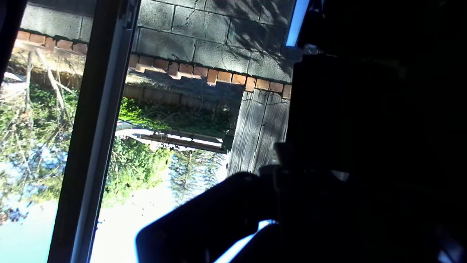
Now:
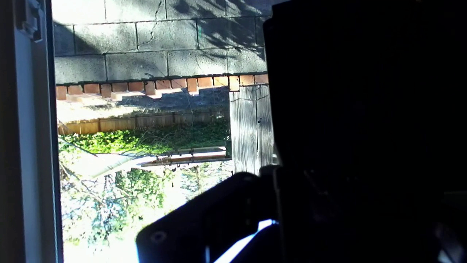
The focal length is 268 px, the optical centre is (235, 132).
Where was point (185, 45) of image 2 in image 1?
[215, 38]
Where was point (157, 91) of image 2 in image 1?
[178, 73]
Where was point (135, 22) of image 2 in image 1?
[175, 5]
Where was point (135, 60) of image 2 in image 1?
[166, 40]
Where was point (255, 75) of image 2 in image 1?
[272, 82]
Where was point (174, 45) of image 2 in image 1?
[205, 35]
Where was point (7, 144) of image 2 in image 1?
[92, 100]
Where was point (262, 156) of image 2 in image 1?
[258, 157]
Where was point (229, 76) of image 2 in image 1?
[247, 77]
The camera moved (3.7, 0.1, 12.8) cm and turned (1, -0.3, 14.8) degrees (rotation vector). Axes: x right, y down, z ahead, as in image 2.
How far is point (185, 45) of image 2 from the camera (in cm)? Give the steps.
Same point in image 1: (215, 38)
Lens distortion: small
Corrected for the turn = (215, 38) rotated by (-1, 0.3, -14.8) degrees = (194, 51)
Shift in x = 194 − 185 = 9 px, too small to triangulate
Depth ≈ 179.3 cm
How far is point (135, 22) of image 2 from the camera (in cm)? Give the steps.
Same point in image 1: (175, 5)
Lens distortion: small
Corrected for the turn = (175, 5) rotated by (-1, 0.3, -14.8) degrees = (147, 30)
Shift in x = 147 − 135 = 12 px
Pixels from centre = 147 − 235 = -88 px
Depth = (focal length × move right − pixels from centre × move ahead) ÷ shift = (268 × 3.7 − (-88) × 12.8) ÷ 12 = (991.6 − (-1126.4)) ÷ 12 = 2118 ÷ 12 = 176.5 cm
